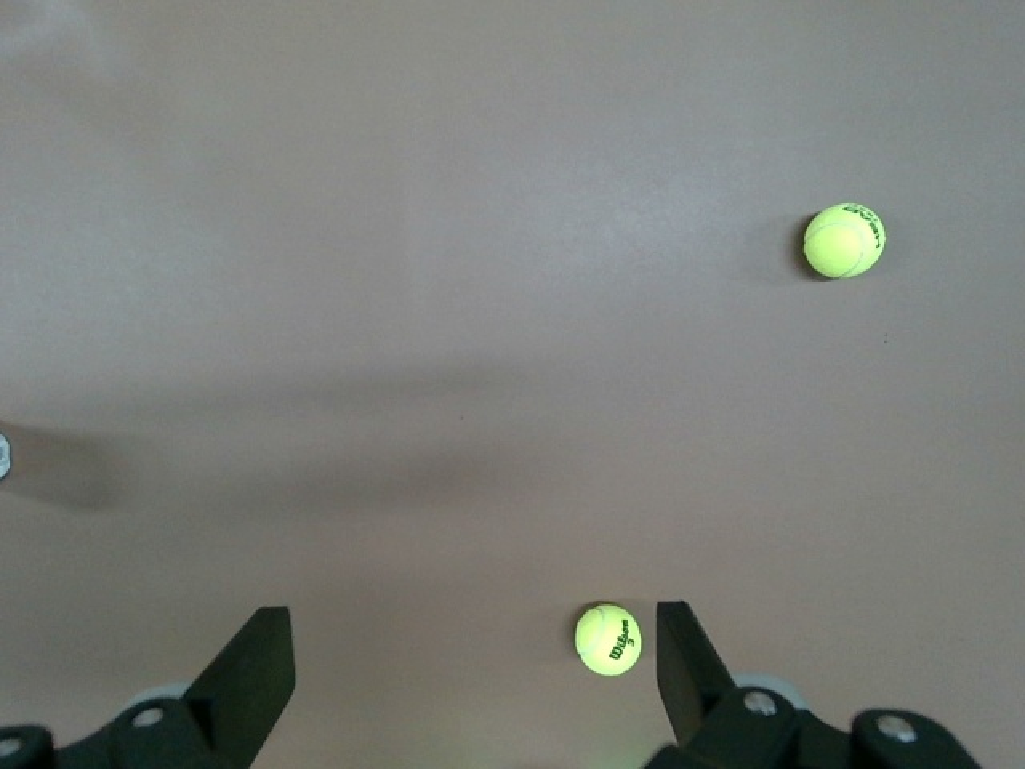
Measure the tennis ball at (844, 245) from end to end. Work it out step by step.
Physical size ≈ 6.5 cm
Edge pixels: (844, 204), (844, 277)
Apparent size = 277 − 204 = 73 px
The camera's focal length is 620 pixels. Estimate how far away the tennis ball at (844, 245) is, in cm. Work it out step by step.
Distance = focal length × physical size / apparent size = 620 × 6.5 / 73 = 55.2 cm
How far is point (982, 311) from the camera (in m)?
0.60
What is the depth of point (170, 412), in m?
0.64
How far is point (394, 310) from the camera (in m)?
0.62
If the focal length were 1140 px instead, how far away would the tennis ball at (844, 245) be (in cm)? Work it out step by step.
Distance = focal length × physical size / apparent size = 1140 × 6.5 / 73 = 101.5 cm
